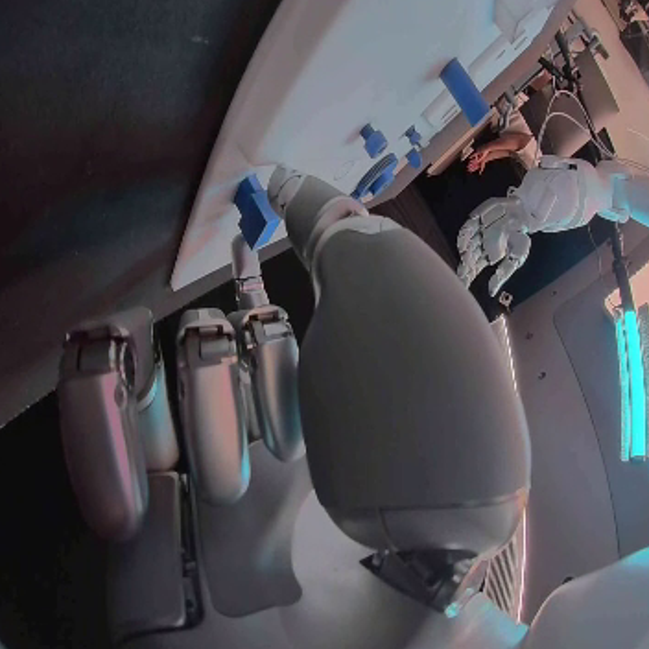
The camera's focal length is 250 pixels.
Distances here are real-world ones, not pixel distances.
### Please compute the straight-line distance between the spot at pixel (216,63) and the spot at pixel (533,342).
2.625 m

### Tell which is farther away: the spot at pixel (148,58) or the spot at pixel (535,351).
The spot at pixel (535,351)

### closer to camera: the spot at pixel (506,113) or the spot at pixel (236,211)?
The spot at pixel (236,211)

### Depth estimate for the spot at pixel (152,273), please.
0.130 m

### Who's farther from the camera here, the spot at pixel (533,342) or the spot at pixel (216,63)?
The spot at pixel (533,342)

